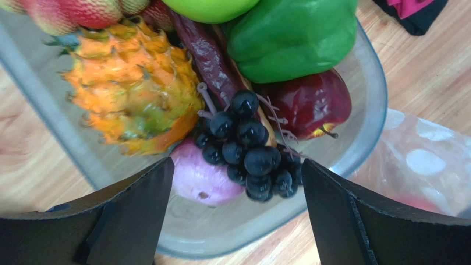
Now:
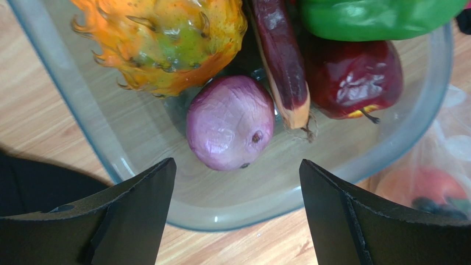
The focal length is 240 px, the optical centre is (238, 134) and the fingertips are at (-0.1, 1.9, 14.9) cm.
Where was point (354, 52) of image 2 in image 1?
[293, 87]
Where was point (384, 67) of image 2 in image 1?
[323, 93]
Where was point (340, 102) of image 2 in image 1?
[298, 125]
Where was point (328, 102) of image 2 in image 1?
[288, 129]
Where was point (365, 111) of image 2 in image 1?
[324, 129]
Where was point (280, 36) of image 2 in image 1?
[228, 91]
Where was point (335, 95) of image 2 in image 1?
[291, 122]
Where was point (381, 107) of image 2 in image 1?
[335, 123]
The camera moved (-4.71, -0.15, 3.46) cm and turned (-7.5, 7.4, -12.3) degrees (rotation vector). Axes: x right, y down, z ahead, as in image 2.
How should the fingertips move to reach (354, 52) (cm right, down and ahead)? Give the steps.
Match in image 1: (293, 87)
Lens distortion: small
Corrected for the turn = (293, 87) rotated by (7.5, -7.4, 12.3) degrees = (275, 65)
Parallax in x = 275 - 354 = -79 px
Pixels from centre = 275 - 238 = 37 px
Depth = (focal length * move right - pixels from centre * move ahead) / parallax = (240 * (-4.71) - 37 * 3.46) / (-79) = (-1130.4 - 128.02) / (-79) = -1258.42 / (-79) = 15.9 cm
Right of the camera = (x - centre x) * depth / focal length = (354 - 238) * 15.9 / 240 = 7.7 cm
Down from the camera = (y - centre y) * depth / focal length = (52 - 134) * 15.9 / 240 = -5.4 cm
From the fingertips = (right, down, depth) - fingertips = (7.7, -5.4, 15.9) - (-0.1, 1.9, 14.9) = (7.8, -7.3, 1.0) cm
Is that point where the fingertips would close? no
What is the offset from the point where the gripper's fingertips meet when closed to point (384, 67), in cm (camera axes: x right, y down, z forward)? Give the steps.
Match in image 1: (323, 93)
Lens distortion: small
Corrected for the turn = (323, 93) rotated by (7.5, -7.4, 12.3) degrees = (301, 78)
Parallax in x = 301 - 384 = -83 px
Pixels from centre = 301 - 238 = 63 px
Depth = (focal length * move right - pixels from centre * move ahead) / parallax = (240 * (-4.71) - 63 * 3.46) / (-83) = (-1130.4 - 217.98) / (-83) = -1348.38 / (-83) = 16.2 cm
Right of the camera = (x - centre x) * depth / focal length = (384 - 238) * 16.2 / 240 = 9.9 cm
Down from the camera = (y - centre y) * depth / focal length = (67 - 134) * 16.2 / 240 = -4.5 cm
From the fingertips = (right, down, depth) - fingertips = (9.9, -4.5, 16.2) - (-0.1, 1.9, 14.9) = (10.0, -6.4, 1.3) cm
Is that point where the fingertips would close? no
